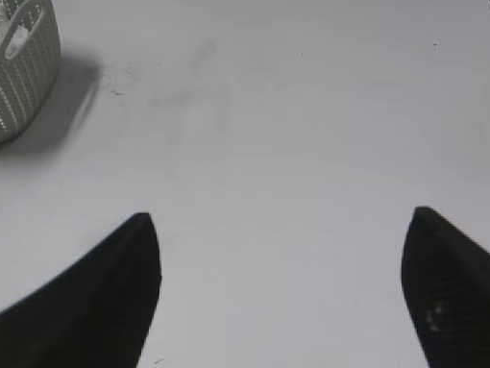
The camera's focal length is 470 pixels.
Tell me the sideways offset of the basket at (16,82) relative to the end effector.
207 millimeters left, approximately.

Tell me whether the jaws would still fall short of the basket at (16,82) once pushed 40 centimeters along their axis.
No.

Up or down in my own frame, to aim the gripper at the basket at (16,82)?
Shift down.

